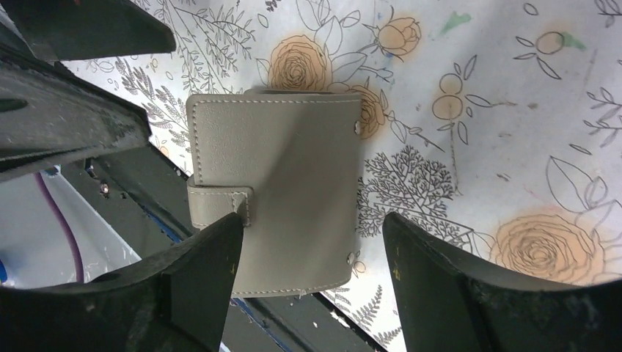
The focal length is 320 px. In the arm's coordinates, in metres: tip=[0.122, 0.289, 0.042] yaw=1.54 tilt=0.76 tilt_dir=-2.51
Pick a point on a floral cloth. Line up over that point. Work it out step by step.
Floral cloth: at (483, 78)
Going straight down, the gripper lands at: (324, 210)
Gap right in the image ≈ 0.062 m
Gap up in the image ≈ 0.062 m
Image right, in the arm's axes = (cos(yaw), sin(yaw)) = (cos(1.54), sin(1.54)) = (0.031, 1.000)
Image up, in the arm's axes = (-sin(yaw), cos(yaw)) = (-1.000, 0.031)
Move = gap right × image right + gap up × image up = 0.062 × (0.031, 1.000) + 0.062 × (-1.000, 0.031) = (-0.060, 0.064) m
Target = tip + move = (0.122, 0.289) + (-0.060, 0.064) = (0.062, 0.353) m
Distance to move = √((-0.060)² + 0.064²) = 0.088 m
Lined up already (within 0.02 m)? 0.088 ≥ 0.02, so no
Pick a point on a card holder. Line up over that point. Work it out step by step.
Card holder: at (275, 142)
Going straight down, the gripper lands at: (324, 210)
Gap right in the image ≈ -0.016 m
Gap up in the image ≈ 0.035 m
Image right, in the arm's axes = (cos(yaw), sin(yaw)) = (cos(1.54), sin(1.54)) = (0.031, 1.000)
Image up, in the arm's axes = (-sin(yaw), cos(yaw)) = (-1.000, 0.031)
Move = gap right × image right + gap up × image up = -0.016 × (0.031, 1.000) + 0.035 × (-1.000, 0.031) = (-0.035, -0.015) m
Target = tip + move = (0.122, 0.289) + (-0.035, -0.015) = (0.087, 0.274) m
Distance to move = √((-0.035)² + (-0.015)²) = 0.038 m
Lined up already (within 0.02 m)? 0.038 ≥ 0.02, so no
